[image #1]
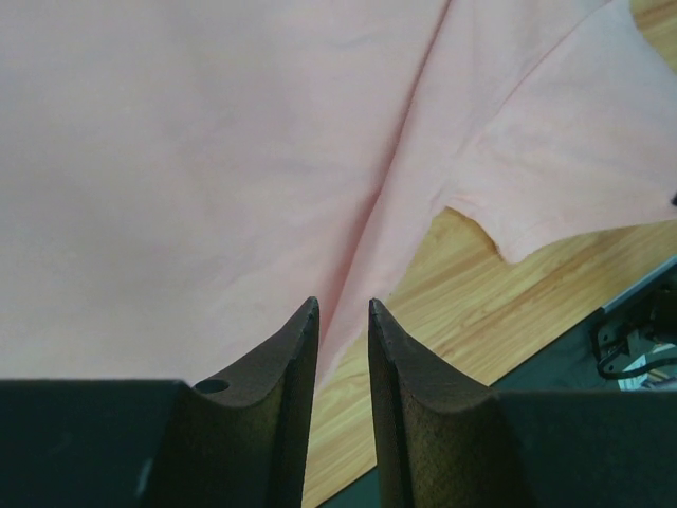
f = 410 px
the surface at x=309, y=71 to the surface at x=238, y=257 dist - 13 centimetres
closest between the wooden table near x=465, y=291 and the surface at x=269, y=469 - the surface at x=269, y=469
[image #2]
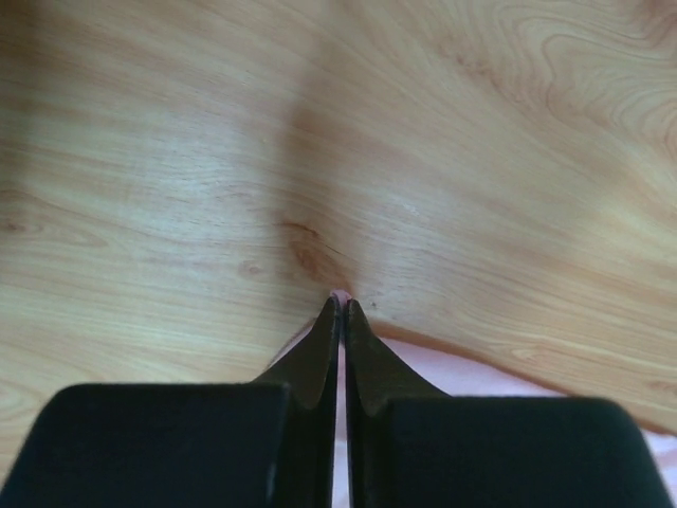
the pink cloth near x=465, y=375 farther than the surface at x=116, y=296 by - 3 centimetres
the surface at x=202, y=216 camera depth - 13 centimetres
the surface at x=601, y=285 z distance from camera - 16 centimetres
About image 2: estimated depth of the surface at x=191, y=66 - 12 centimetres
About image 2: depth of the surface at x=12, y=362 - 15 centimetres
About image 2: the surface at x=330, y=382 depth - 8 centimetres
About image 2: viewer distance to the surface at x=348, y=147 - 13 centimetres
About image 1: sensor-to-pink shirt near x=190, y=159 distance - 25 centimetres
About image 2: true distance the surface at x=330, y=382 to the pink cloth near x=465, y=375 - 11 centimetres
